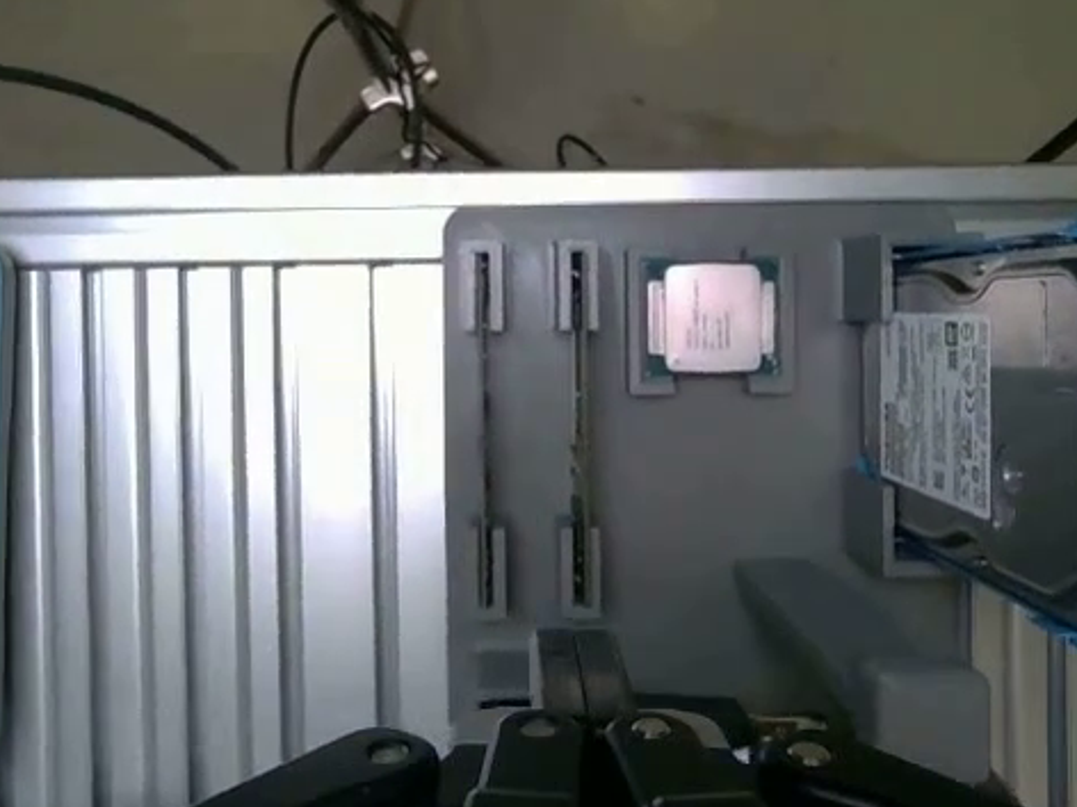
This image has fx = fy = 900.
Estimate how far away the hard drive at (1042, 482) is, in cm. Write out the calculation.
Physical span ≈ 10.1 cm
Edge pixels: (1040, 247), (1044, 614)
Span in the image = √((1044 − 1040)² + (614 − 247)²) = 367 px
Distance from the camera = focal length × physical span / span in the image = 900 × 10.1 / 367 = 24.8 cm
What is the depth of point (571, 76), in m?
1.235
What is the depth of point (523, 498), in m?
0.362
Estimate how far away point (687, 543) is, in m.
0.362
